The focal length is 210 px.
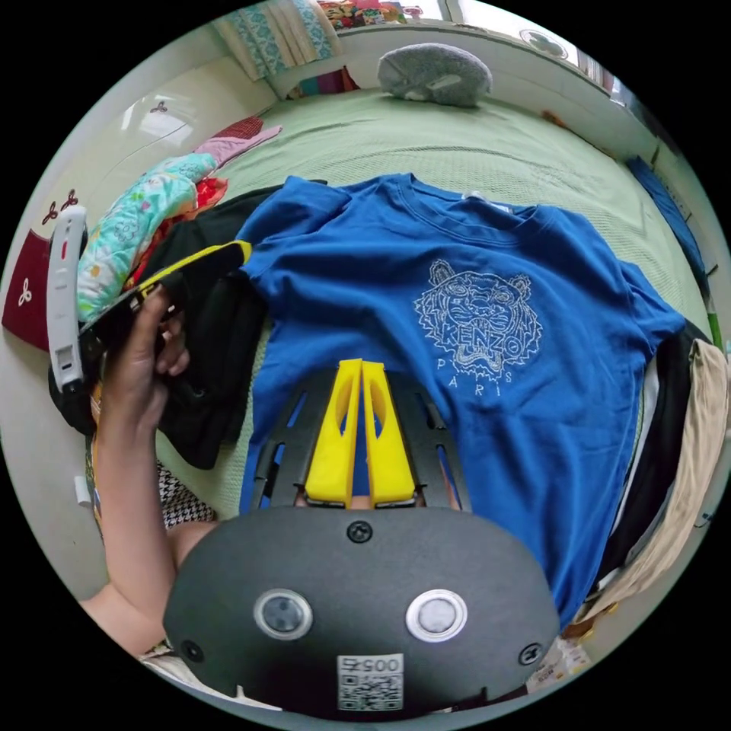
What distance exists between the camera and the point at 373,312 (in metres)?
0.194

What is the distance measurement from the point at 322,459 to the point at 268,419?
146 mm

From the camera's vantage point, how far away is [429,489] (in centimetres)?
5.9

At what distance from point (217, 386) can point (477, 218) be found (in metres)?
0.337

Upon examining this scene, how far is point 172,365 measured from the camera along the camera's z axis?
0.149 metres

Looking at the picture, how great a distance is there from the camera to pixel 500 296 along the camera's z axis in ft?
0.591

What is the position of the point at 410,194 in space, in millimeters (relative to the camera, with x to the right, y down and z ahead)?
(58, -212, 203)

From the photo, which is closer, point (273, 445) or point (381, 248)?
point (273, 445)

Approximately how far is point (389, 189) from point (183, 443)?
0.376 metres

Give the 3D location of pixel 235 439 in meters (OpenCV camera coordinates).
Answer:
(-0.149, 0.081, 0.216)

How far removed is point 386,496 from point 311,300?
186 millimetres

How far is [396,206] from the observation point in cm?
20.9

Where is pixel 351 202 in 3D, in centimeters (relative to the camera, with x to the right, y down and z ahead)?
(-1.4, -20.5, 21.5)

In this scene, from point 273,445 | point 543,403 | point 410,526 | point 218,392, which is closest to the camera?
point 410,526

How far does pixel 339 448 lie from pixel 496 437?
15.0 cm

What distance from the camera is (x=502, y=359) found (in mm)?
171

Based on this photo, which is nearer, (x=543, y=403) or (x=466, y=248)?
(x=543, y=403)

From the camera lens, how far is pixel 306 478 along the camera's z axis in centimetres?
6.4

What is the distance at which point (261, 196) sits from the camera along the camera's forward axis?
0.698ft

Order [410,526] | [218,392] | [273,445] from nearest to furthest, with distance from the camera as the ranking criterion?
[410,526] < [273,445] < [218,392]

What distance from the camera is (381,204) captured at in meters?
0.212

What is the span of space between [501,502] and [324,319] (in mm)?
238

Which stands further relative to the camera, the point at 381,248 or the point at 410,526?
the point at 381,248
